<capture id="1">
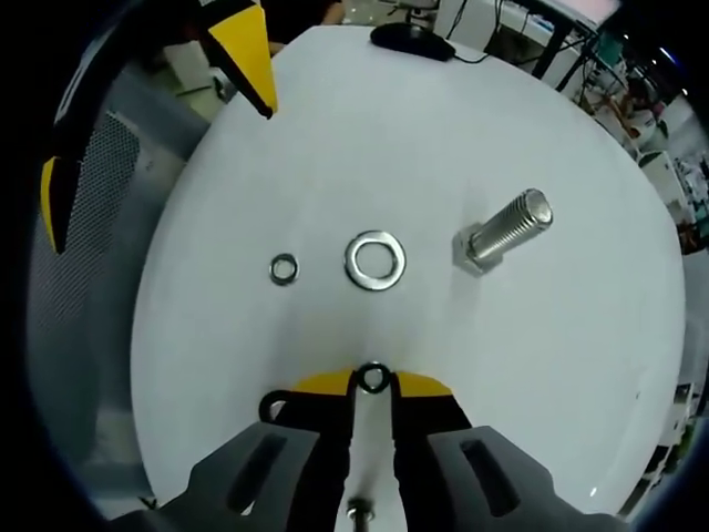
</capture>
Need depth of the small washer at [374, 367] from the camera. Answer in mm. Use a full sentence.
The small washer at [374, 367] lies at roughly 123 mm from the camera.
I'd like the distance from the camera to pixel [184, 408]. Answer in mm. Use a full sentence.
By my estimate, pixel [184, 408] is 112 mm from the camera.
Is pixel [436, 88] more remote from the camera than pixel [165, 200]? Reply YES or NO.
YES
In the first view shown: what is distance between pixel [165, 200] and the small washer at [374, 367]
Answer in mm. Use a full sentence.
Measured in 3D, the distance from pixel [165, 200] to the small washer at [374, 367] is 219 mm.
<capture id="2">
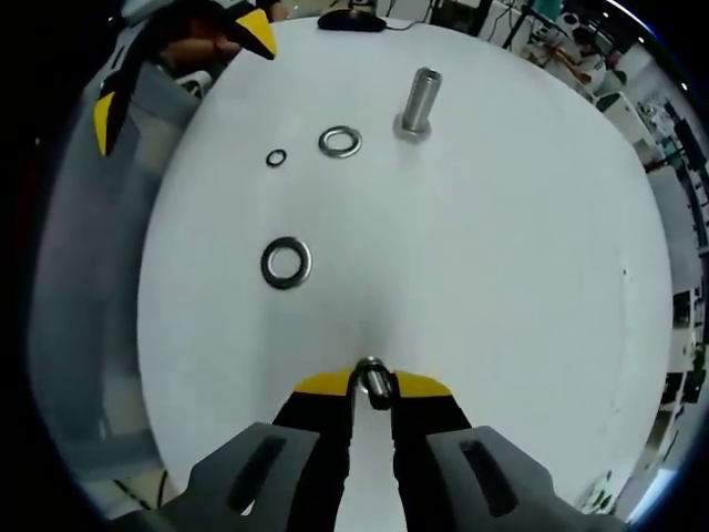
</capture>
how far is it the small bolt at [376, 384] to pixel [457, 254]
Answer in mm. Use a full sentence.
Taking depth into account, the small bolt at [376, 384] and pixel [457, 254] are 104 mm apart.
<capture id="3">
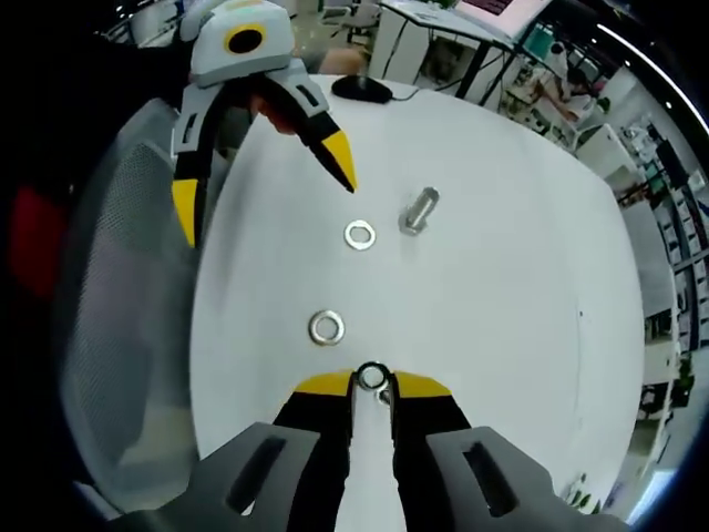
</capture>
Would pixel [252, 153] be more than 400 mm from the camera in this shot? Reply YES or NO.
NO
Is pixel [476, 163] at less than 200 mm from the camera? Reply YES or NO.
NO
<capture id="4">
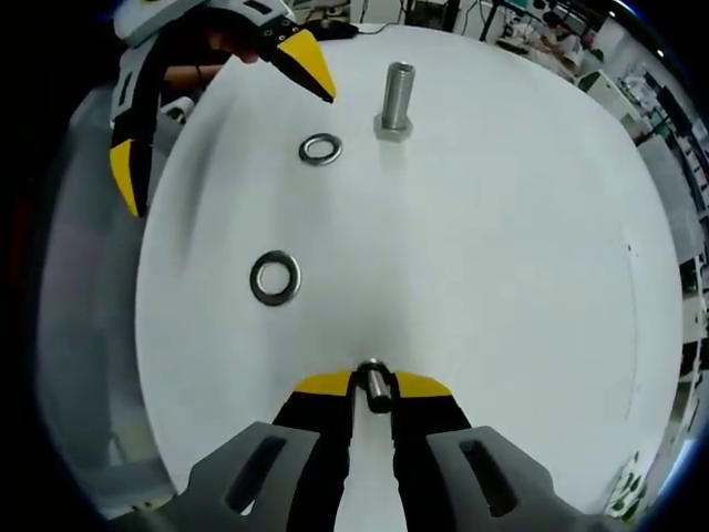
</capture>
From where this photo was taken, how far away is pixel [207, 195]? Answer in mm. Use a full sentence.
The camera sees pixel [207, 195] at a depth of 161 mm.
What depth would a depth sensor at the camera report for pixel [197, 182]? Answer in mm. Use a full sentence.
From the viewpoint of this photo, pixel [197, 182] is 165 mm away.
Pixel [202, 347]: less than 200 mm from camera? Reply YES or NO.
YES
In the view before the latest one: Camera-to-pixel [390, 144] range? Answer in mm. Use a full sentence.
The camera sees pixel [390, 144] at a depth of 313 mm.
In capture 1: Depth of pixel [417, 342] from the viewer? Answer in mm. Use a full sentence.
Measured from the camera, pixel [417, 342] is 127 mm away.
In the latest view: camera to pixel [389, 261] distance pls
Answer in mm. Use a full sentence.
Pixel [389, 261] appears at a camera distance of 150 mm.
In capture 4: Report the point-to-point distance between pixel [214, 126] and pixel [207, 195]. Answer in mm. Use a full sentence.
Pixel [207, 195] lies at a distance from pixel [214, 126] of about 100 mm.
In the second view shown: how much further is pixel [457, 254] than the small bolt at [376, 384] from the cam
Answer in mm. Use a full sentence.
Relative to the small bolt at [376, 384], pixel [457, 254] is further back by 37 mm.
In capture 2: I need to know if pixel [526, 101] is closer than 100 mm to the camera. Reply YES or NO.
NO
